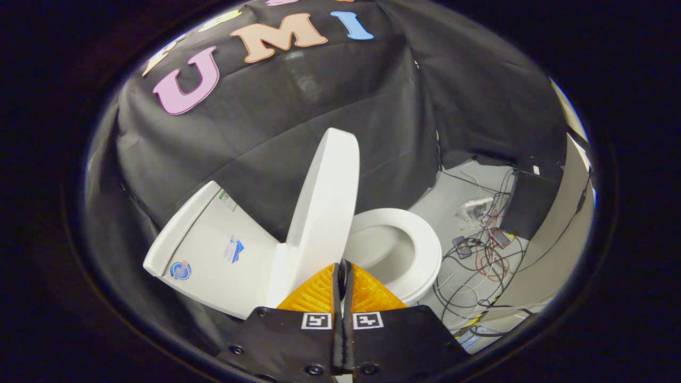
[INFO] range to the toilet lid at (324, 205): 13.1 cm.
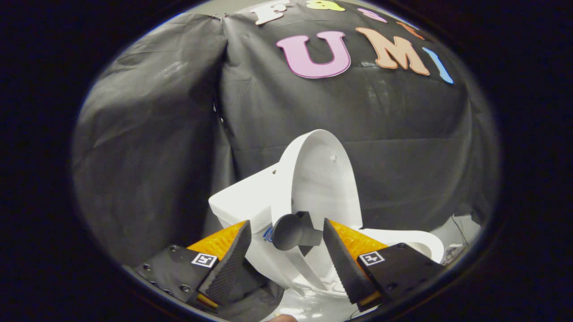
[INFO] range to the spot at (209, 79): 45.9 cm.
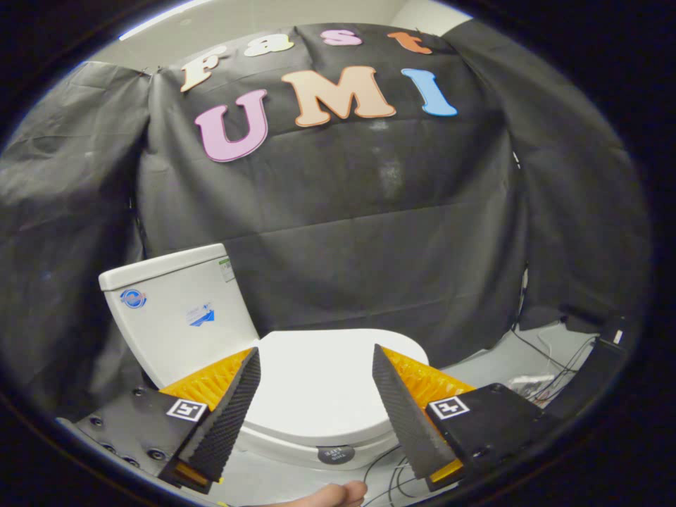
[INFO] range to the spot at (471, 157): 70.7 cm.
